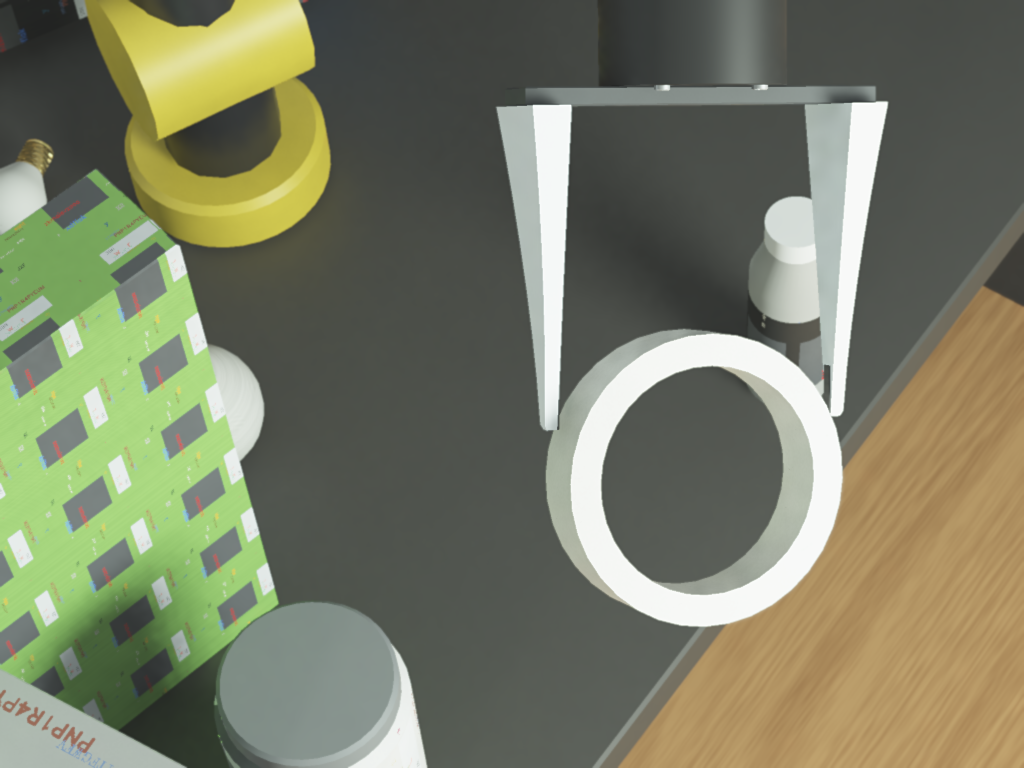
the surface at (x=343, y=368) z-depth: 130.4 centimetres
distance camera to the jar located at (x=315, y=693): 103.6 centimetres
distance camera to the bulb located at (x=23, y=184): 133.8 centimetres
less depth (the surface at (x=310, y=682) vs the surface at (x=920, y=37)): The surface at (x=310, y=682)
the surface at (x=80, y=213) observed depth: 99.4 centimetres
